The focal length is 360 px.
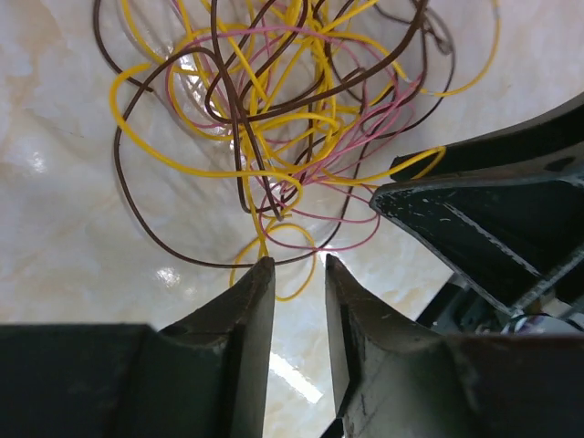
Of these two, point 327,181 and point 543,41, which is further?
point 543,41

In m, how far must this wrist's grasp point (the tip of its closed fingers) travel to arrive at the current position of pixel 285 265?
0.053

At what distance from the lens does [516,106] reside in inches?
11.02

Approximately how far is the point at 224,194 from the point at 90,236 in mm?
60

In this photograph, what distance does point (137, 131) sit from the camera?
5.74 inches

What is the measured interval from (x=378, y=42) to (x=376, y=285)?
0.497 feet

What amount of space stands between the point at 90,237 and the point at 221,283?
64 millimetres

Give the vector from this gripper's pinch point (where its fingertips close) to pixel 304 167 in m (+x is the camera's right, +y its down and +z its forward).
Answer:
(0.003, -0.045, 0.026)

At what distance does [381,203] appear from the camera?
175 millimetres

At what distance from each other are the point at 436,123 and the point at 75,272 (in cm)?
22.3

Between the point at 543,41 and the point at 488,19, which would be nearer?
the point at 488,19

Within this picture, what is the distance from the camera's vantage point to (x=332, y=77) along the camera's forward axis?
18.5 centimetres

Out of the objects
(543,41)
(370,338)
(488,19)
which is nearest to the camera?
(370,338)

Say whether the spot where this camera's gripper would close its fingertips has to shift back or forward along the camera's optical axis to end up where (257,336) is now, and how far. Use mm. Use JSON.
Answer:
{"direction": "back", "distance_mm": 58}

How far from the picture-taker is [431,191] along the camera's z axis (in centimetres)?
15.5

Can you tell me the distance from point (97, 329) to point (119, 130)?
0.127m

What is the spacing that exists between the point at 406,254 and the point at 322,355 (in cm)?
9.1

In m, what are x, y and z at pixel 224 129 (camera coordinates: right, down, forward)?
(-0.033, -0.042, 0.164)

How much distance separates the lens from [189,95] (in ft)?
0.501

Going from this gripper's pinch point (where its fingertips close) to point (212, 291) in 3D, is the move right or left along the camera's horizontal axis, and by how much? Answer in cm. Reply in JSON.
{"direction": "left", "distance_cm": 4.4}

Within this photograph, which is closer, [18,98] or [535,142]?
[18,98]

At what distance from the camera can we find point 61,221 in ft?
0.457

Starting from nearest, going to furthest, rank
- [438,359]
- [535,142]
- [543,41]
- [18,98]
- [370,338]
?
[438,359]
[370,338]
[18,98]
[535,142]
[543,41]

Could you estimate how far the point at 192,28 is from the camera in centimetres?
14.7

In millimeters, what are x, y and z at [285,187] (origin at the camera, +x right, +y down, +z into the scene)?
(-6, -16, 179)

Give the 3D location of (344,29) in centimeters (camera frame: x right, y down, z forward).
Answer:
(2.5, -9.9, 18.4)

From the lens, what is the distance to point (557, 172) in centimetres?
12.1
